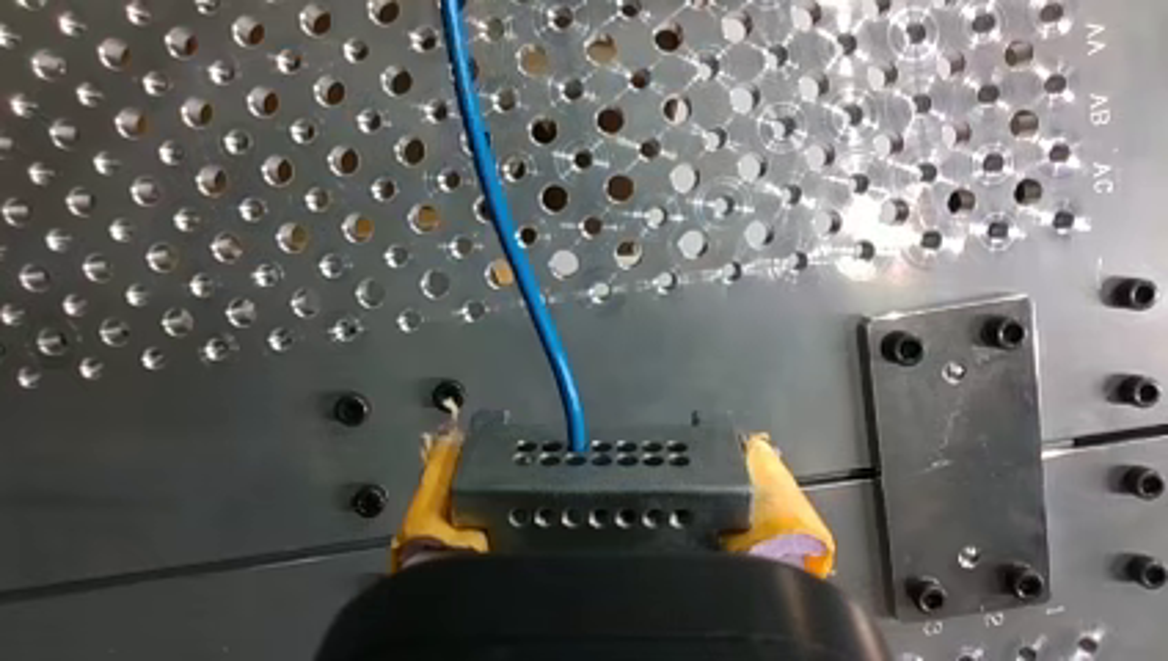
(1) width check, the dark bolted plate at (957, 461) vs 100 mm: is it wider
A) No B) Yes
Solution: A)
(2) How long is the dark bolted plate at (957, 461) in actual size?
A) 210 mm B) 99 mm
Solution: B)
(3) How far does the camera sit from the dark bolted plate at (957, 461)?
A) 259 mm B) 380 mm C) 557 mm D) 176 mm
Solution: A)
